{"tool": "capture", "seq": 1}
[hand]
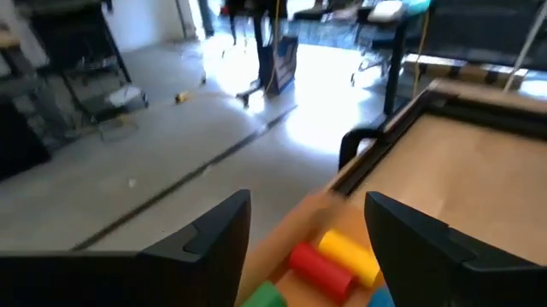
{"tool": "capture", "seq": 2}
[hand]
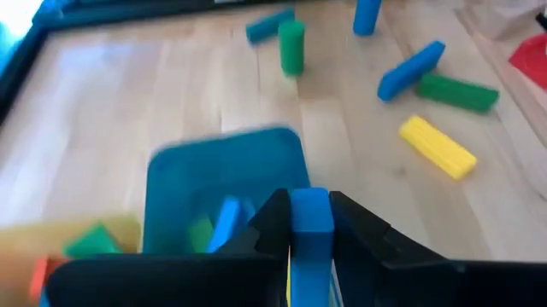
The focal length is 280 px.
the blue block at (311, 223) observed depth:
0.09 m
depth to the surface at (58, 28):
0.44 m
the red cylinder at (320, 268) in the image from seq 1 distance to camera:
0.25 m
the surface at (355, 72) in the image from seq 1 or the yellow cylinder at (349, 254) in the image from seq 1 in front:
the yellow cylinder at (349, 254) in the image from seq 1
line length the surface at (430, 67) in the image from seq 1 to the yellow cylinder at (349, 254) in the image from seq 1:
3.15 m
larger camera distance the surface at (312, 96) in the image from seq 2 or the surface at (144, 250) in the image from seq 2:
the surface at (312, 96) in the image from seq 2
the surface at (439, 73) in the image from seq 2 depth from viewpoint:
0.33 m
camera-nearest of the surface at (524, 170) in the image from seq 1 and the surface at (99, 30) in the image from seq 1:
the surface at (524, 170) in the image from seq 1
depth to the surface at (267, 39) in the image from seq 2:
0.39 m
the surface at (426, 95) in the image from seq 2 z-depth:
0.31 m
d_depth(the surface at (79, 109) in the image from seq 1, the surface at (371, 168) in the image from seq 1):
2.31 m
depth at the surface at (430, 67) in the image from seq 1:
2.83 m
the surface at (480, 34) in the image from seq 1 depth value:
2.43 m
